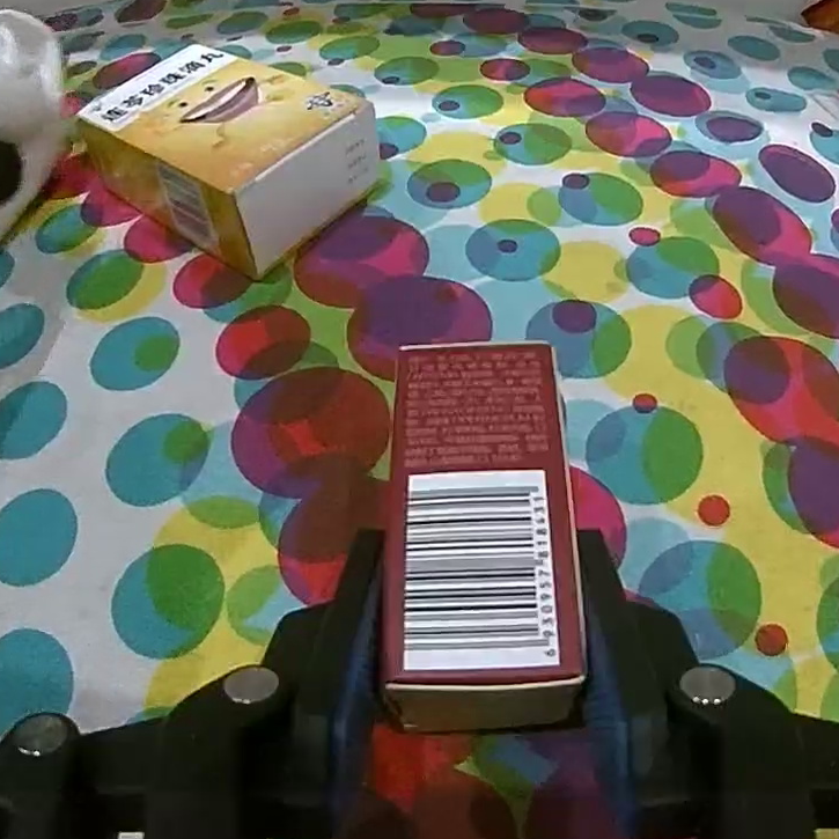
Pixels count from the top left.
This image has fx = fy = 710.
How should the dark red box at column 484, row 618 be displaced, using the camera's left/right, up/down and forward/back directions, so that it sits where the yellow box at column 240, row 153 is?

Left 6.1 centimetres, up 8.8 centimetres and forward 7.3 centimetres

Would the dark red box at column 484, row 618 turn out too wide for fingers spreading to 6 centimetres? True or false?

False

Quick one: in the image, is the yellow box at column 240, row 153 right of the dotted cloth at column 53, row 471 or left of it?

Right

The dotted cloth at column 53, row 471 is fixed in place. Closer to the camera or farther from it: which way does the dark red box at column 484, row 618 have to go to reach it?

Farther

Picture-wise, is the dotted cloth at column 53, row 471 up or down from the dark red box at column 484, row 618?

Up

